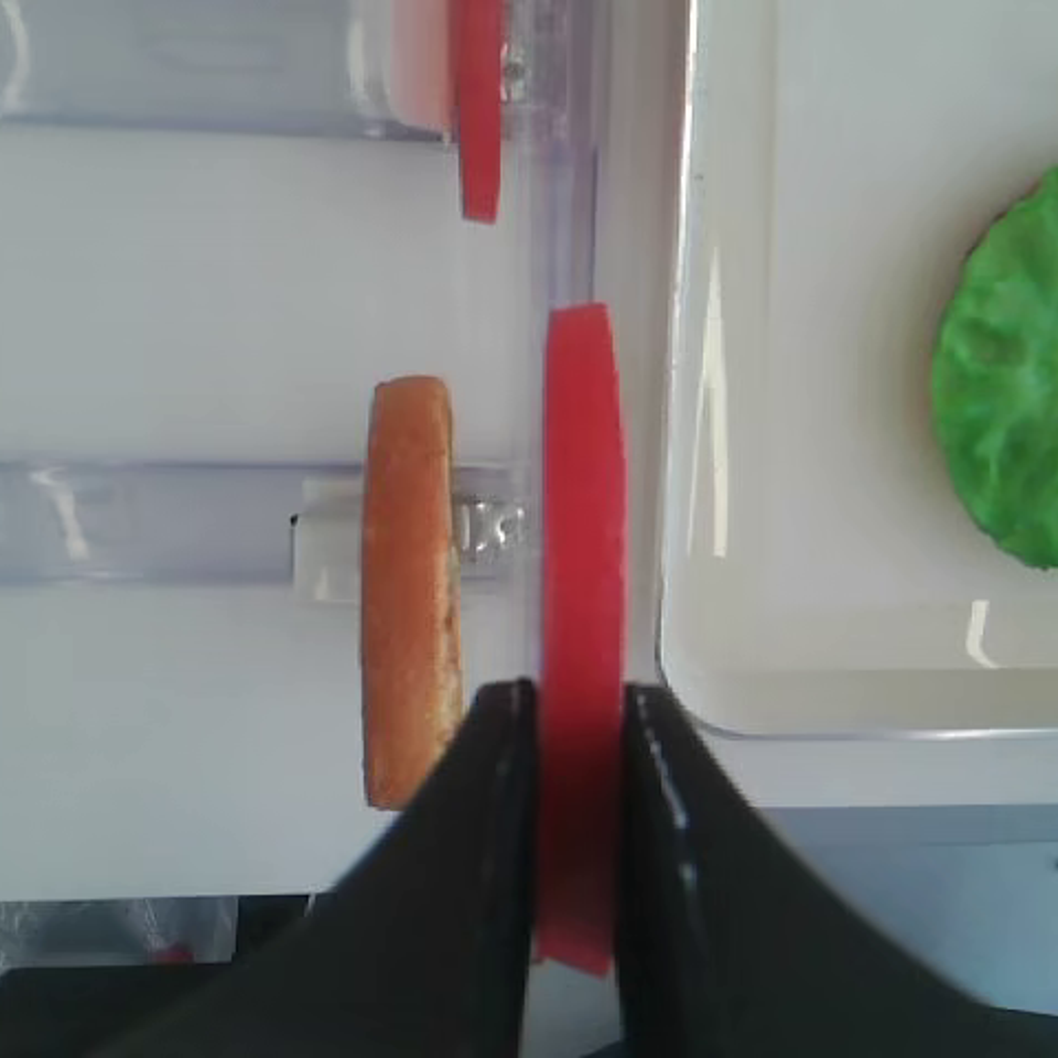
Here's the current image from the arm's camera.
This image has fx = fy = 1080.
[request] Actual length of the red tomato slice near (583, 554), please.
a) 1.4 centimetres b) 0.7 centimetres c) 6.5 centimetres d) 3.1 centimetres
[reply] c
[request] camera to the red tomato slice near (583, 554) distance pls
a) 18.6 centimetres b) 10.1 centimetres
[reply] b
